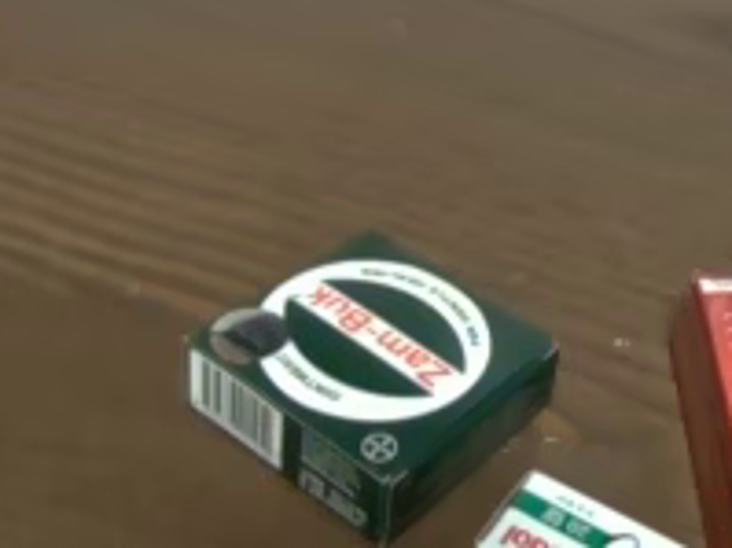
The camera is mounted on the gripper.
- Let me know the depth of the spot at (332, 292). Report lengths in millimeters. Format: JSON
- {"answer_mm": 306}
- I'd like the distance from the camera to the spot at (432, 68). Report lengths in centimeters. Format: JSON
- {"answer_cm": 44.7}
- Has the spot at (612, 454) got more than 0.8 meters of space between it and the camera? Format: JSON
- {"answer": false}
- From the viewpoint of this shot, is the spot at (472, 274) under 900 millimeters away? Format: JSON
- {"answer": true}
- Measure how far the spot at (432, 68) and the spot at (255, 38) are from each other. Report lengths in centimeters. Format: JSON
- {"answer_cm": 6.5}
